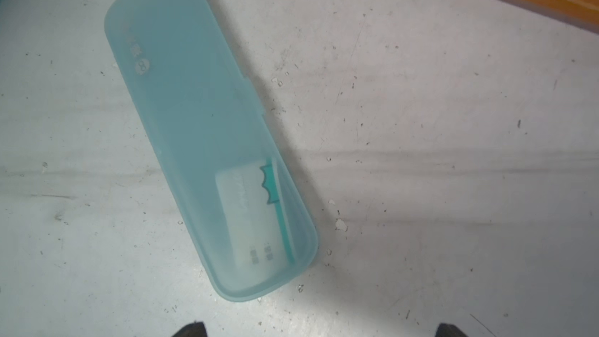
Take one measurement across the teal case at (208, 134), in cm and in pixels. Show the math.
Physical span ≈ 7.9 cm
Edge pixels: (157, 157), (263, 111)
Span in the image = √((263 - 157)² + (157 - 111)²) = 116 px
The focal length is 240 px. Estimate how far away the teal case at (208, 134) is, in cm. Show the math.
Distance from the camera = focal length · physical span / span in the image = 240 · 7.9 / 116 = 16.3 cm
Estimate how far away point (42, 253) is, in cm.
17.7
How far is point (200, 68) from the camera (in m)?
0.17
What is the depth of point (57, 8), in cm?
18.6
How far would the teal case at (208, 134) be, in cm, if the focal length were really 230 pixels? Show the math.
Distance from the camera = focal length · physical span / span in the image = 230 · 7.9 / 116 = 15.7 cm
